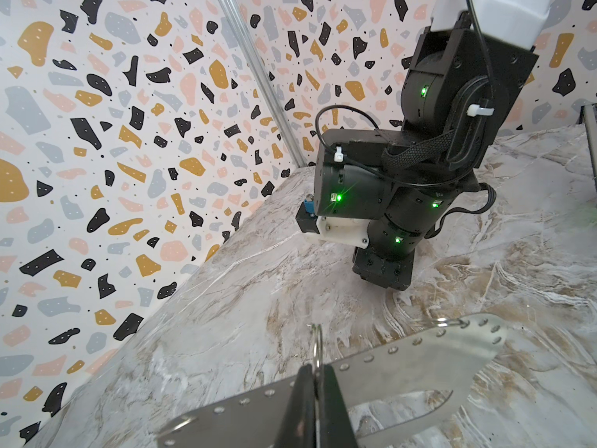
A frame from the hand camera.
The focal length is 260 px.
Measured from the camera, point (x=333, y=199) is 0.220m away.
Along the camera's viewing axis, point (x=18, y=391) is 0.486m out.
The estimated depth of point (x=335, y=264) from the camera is 0.452m.
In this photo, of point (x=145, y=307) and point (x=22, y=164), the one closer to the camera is point (x=22, y=164).
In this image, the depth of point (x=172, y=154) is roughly 0.667m.
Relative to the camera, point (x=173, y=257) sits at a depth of 0.670m.
